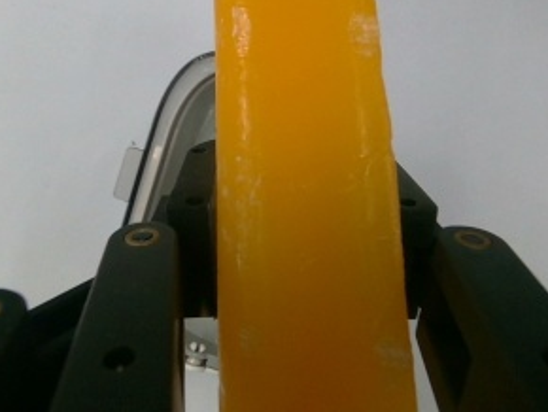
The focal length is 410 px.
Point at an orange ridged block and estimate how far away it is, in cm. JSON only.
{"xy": [316, 356], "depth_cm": 6.9}
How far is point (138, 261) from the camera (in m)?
0.070
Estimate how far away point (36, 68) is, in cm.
22.9
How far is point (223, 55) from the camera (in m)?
0.079
